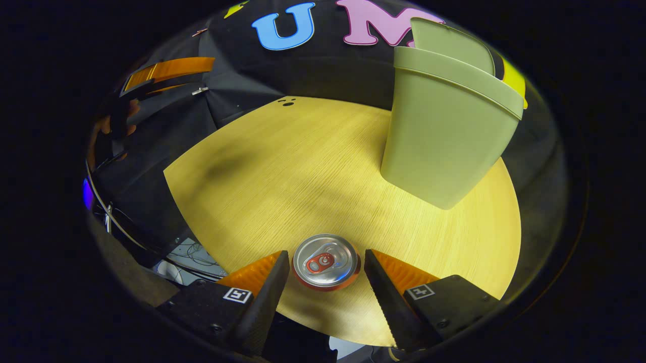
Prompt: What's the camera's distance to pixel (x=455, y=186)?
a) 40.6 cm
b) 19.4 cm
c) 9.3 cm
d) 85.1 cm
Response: b

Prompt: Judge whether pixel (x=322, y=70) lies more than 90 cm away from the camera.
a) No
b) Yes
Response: a

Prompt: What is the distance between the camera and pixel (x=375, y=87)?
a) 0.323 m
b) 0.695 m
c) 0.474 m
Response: c

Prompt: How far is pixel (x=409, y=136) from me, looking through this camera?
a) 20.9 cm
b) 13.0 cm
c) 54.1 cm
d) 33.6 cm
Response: a

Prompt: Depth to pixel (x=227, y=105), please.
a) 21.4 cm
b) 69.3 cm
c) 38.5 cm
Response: b

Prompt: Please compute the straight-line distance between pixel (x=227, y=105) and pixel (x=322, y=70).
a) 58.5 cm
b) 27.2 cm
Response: a

